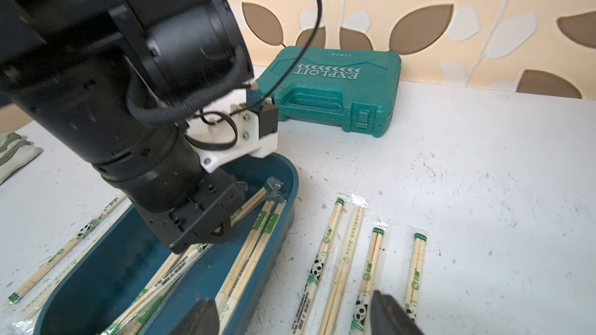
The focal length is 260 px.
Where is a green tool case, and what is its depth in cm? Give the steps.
Position in the image: (340, 87)
Endpoints: (286, 77), (395, 96)
Size in pixels = sqrt((395 - 286)^2 + (96 - 77)^2) = 111 px
Actual size: about 18.8 cm
Distance = focal length * actual size / size in pixels = 260 * 18.8 / 111 = 44.0 cm
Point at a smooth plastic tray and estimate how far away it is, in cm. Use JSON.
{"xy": [99, 288], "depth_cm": 25.8}
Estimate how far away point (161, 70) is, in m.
0.131
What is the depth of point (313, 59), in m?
0.504
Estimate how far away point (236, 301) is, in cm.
25.8
